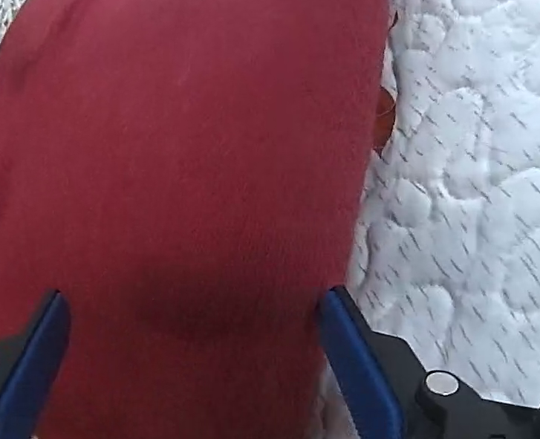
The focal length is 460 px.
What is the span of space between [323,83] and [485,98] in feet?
0.180

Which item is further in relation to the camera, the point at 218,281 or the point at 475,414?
the point at 218,281

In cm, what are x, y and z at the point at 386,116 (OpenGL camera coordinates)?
(4.2, 3.6, -15.6)

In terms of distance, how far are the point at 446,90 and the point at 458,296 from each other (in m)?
0.066

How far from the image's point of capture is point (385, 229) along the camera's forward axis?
0.150m

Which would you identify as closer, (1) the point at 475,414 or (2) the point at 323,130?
(1) the point at 475,414

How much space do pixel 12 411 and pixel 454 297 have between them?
0.398ft

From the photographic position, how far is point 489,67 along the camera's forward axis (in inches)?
5.27

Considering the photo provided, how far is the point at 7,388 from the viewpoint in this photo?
0.074m

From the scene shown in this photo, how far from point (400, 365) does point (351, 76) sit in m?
0.092

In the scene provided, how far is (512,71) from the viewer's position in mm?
129

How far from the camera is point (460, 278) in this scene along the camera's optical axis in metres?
0.132

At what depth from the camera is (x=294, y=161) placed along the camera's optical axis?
0.456ft

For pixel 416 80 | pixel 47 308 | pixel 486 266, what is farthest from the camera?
pixel 416 80

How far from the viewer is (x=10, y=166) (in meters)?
0.218

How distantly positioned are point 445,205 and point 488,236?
0.018 metres

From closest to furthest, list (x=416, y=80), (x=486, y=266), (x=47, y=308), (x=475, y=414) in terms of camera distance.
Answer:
1. (x=475, y=414)
2. (x=47, y=308)
3. (x=486, y=266)
4. (x=416, y=80)

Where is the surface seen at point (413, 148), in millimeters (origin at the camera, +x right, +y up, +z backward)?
(49, 23, -147)

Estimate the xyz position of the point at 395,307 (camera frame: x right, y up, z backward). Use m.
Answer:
(0.042, -0.029, -0.144)

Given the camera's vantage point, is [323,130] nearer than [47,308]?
No

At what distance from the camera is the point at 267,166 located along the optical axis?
14.0 cm

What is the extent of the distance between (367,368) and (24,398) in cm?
7.2

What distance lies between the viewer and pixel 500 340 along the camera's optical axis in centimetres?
12.0
